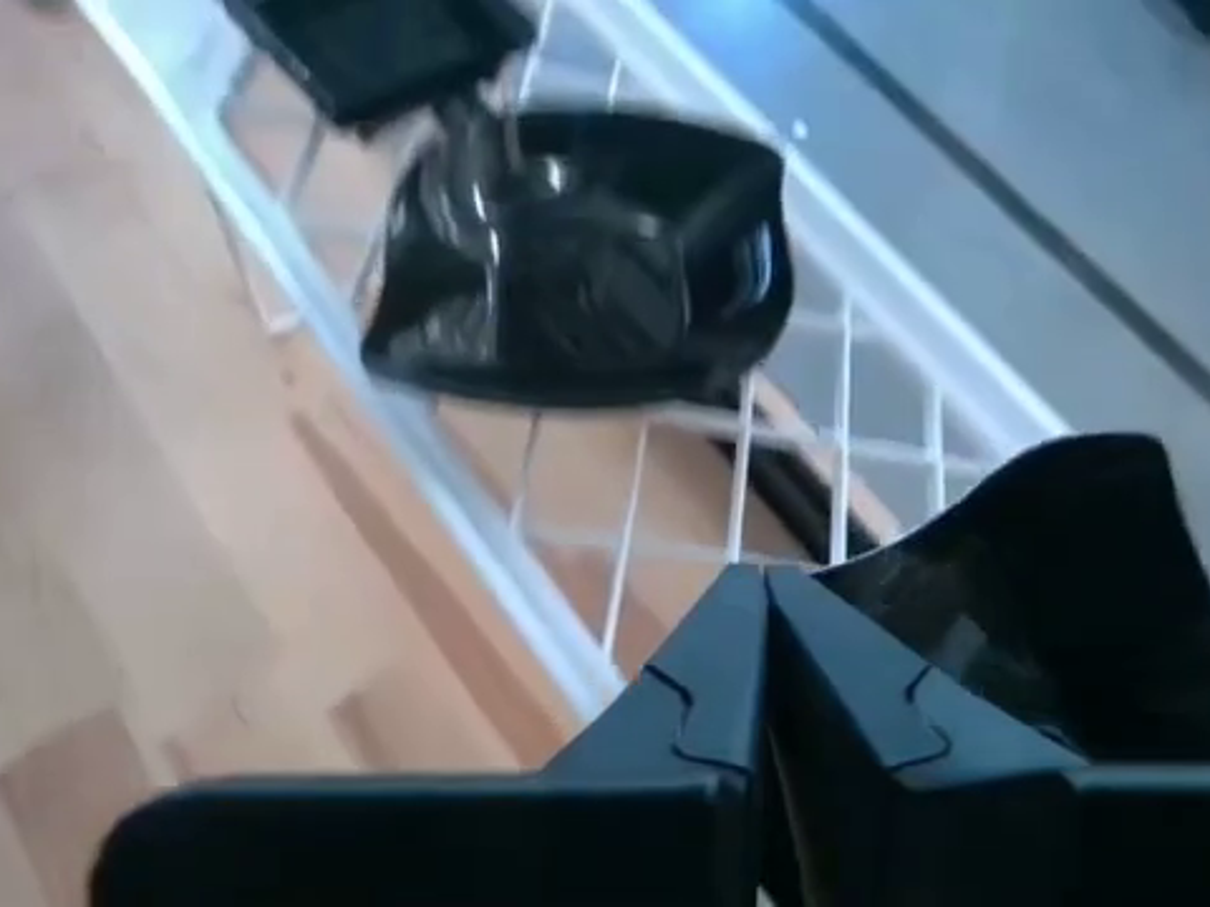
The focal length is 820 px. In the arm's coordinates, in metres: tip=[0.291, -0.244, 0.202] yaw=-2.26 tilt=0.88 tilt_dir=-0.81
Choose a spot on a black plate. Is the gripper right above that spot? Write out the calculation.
Black plate: pixel (631, 316)
Spot straight below the gripper: (636, 793)
Gap right in the picture ≈ -0.019 m
Gap up in the picture ≈ 0.074 m
Picture right, in the arm's axes = (cos(yaw), sin(yaw)) = (cos(-2.26), sin(-2.26)) = (-0.636, -0.772)
Picture up, in the arm's axes = (-sin(yaw), cos(yaw)) = (0.772, -0.636)
Move = gap right · picture right + gap up · picture up = -0.019 · (-0.636, -0.772) + 0.074 · (0.772, -0.636) = (0.069, -0.032) m
New position = tip + move = (0.291, -0.244) + (0.069, -0.032) = (0.360, -0.276) m
Distance to move = √(0.069² + (-0.032)²) = 0.076 m
Lined up (within 0.02 m)? 0.076 ≥ 0.02, so no
